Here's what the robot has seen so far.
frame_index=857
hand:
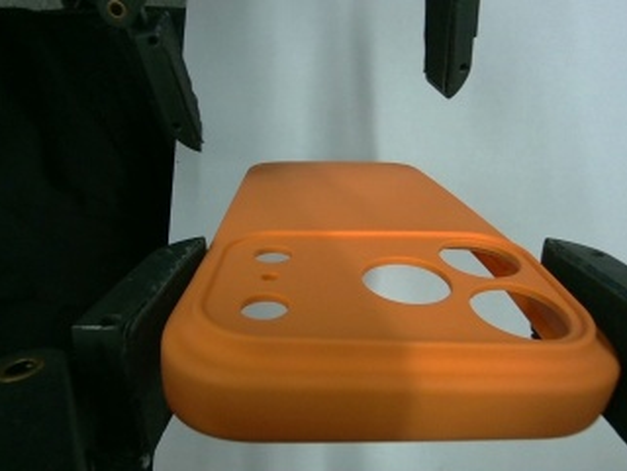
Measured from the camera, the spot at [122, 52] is 35.0 centimetres away.
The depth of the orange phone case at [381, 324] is 6.2 centimetres.
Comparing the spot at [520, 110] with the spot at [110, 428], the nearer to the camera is the spot at [110, 428].
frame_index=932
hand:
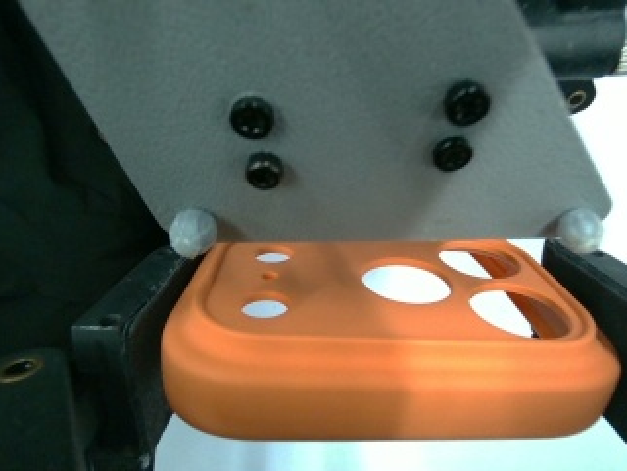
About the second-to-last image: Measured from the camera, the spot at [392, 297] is 22.3 centimetres away.
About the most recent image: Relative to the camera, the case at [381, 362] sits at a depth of 5.7 centimetres.
